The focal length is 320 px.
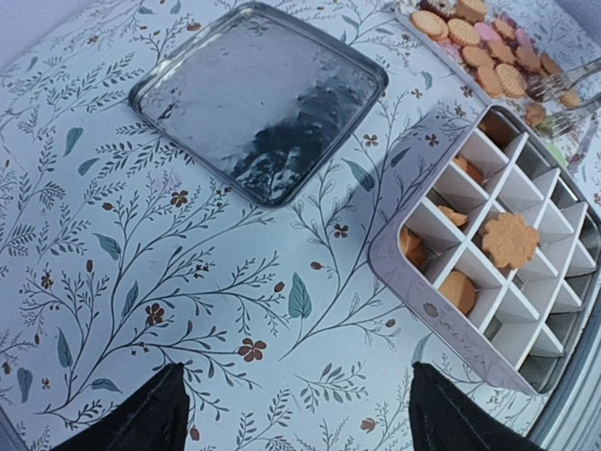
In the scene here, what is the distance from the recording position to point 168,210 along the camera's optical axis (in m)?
0.23

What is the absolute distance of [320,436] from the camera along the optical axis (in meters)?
0.20

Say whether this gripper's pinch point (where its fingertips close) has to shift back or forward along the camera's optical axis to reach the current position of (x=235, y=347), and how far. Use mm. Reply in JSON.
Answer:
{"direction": "forward", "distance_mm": 117}

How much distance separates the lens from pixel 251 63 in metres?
0.28

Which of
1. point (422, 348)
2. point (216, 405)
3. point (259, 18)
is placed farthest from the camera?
point (259, 18)

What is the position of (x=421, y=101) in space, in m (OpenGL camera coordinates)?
(0.122, 0.118, -0.286)

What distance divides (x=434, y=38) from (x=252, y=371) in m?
0.38

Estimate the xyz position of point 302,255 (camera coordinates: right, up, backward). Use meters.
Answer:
(0.004, -0.025, -0.234)

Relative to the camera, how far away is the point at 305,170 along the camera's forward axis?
25.2 centimetres

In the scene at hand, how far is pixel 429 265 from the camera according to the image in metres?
0.23

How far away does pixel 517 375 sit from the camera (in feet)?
0.53

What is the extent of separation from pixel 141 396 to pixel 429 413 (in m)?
0.08

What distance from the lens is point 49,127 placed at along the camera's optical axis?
24.6 cm

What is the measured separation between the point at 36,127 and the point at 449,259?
393 millimetres

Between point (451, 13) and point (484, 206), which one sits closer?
point (484, 206)

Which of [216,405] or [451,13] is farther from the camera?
[451,13]

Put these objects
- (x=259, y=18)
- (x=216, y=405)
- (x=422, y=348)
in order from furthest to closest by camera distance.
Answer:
(x=259, y=18) → (x=422, y=348) → (x=216, y=405)

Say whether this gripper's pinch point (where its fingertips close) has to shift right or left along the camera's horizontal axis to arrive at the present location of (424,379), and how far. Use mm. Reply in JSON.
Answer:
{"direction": "right", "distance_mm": 37}

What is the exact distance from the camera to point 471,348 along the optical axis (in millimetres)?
192

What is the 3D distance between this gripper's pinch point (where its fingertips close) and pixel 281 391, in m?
0.13

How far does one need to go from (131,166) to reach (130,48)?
0.15 meters

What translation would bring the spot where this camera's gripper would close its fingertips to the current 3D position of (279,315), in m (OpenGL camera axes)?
(-0.013, -0.015, -0.127)

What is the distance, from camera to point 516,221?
0.20 meters

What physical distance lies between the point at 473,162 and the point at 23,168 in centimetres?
42.4

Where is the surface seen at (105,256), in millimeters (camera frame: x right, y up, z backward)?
(-150, -28, -219)

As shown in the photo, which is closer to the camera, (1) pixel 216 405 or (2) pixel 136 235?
(1) pixel 216 405
